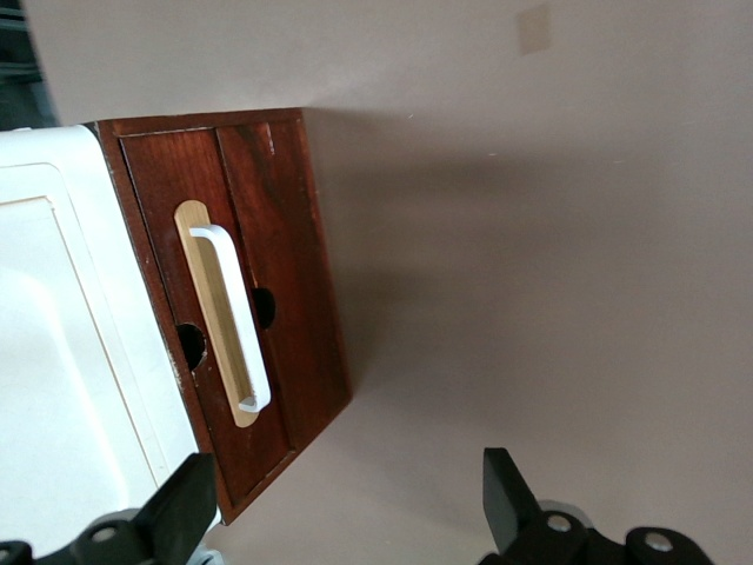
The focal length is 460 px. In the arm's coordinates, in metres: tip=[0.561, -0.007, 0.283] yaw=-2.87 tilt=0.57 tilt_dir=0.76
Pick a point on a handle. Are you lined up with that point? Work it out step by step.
Handle: pixel (207, 244)
Where the gripper would land: (527, 230)
Gap right in the image ~ -0.221 m
Gap up in the image ~ -0.002 m
Image right, in the arm's axes = (cos(yaw), sin(yaw)) = (cos(-2.87), sin(-2.87)) = (-0.963, -0.268)
Image up, in the arm's axes = (-sin(yaw), cos(yaw)) = (0.268, -0.963)
Move = gap right * image right + gap up * image up = -0.221 * (-0.963, -0.268) + (-0.002) * (0.268, -0.963) = (0.212, 0.061) m
New position = tip + move = (0.561, -0.007) + (0.212, 0.061) = (0.773, 0.054) m
Length of the move = sqrt(0.212**2 + 0.061**2) = 0.221 m
Lined up (within 0.02 m)? 0.221 >= 0.02, so no
